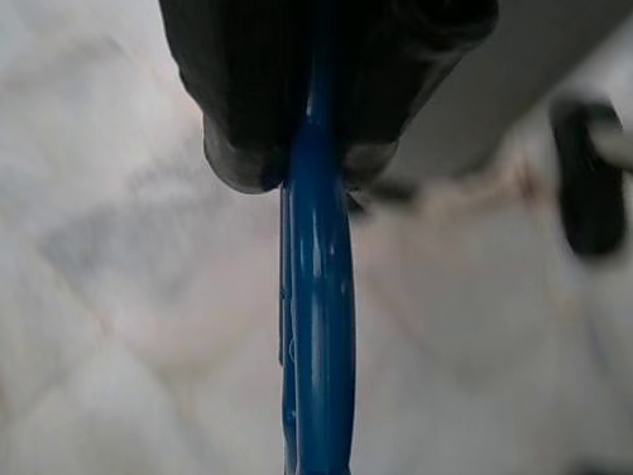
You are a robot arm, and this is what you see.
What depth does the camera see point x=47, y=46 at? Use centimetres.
Around 58.4 cm.

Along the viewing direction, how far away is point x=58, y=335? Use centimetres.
It's roughly 58.4 cm from the lens.

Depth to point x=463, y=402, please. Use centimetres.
Looks like 58.3 cm.

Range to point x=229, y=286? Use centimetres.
Point x=229, y=286 sits about 58.5 cm away.

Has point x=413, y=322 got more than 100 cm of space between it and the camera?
no

